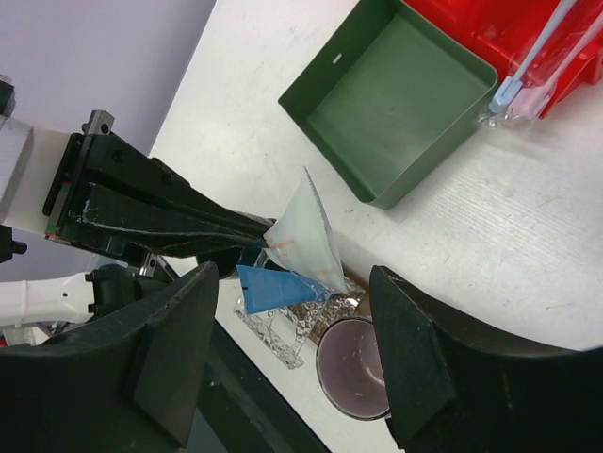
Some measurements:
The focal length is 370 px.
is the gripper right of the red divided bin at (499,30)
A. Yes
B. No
B
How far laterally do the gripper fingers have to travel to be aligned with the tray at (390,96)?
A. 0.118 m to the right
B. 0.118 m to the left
A
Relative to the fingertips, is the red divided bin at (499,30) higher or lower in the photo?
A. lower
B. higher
B
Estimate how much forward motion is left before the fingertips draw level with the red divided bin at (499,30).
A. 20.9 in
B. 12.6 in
B
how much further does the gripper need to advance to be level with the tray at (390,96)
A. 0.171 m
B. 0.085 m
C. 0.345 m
C
